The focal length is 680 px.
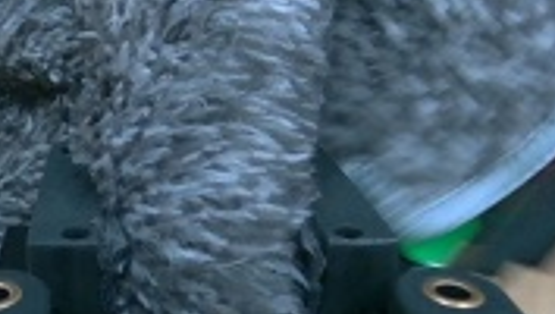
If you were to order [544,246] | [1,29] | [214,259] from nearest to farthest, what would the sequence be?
1. [214,259]
2. [1,29]
3. [544,246]

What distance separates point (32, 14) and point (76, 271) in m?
0.048

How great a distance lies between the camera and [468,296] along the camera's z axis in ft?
0.266

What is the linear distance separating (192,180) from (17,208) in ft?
0.131

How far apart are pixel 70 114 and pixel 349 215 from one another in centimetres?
4.4

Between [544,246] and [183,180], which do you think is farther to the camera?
[544,246]

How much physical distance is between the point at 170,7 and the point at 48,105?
31 millimetres

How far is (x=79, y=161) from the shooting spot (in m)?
0.094

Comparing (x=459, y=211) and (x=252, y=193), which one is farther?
(x=459, y=211)

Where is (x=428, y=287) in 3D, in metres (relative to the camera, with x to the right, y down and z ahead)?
(0.016, 0.015, 0.081)

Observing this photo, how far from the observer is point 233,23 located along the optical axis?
0.088 m

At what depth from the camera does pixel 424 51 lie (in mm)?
128

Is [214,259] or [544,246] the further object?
[544,246]

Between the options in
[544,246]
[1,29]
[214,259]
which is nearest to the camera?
[214,259]

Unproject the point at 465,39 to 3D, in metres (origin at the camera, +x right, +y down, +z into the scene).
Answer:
(0.032, -0.020, 0.131)

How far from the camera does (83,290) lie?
7.9 cm

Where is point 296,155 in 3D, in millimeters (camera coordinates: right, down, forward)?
(2, 0, 89)

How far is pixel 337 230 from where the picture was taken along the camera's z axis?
0.283ft

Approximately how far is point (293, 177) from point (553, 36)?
0.073m

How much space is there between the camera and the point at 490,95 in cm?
13.3

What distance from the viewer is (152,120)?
0.287 ft

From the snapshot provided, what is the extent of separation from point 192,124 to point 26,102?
0.039 meters

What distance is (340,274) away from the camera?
0.085 m
